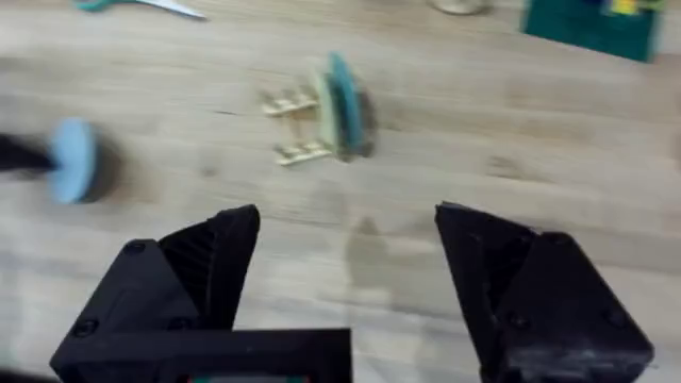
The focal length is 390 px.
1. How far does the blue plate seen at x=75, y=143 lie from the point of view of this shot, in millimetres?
527 millimetres
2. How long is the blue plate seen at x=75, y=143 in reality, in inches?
4.5 inches
